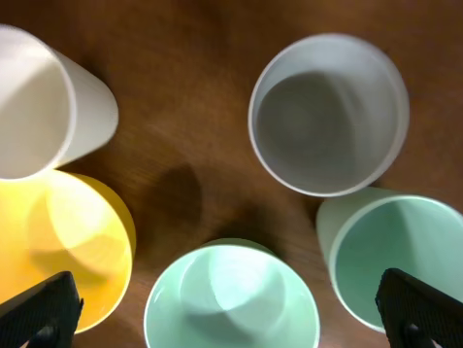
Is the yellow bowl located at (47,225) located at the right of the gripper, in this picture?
Nope.
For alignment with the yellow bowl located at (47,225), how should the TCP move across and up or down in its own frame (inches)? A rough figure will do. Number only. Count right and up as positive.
(-6, -3)
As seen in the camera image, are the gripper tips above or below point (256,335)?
Above.
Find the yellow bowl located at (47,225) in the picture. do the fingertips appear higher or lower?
Lower.
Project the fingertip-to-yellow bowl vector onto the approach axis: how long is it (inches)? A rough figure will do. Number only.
6
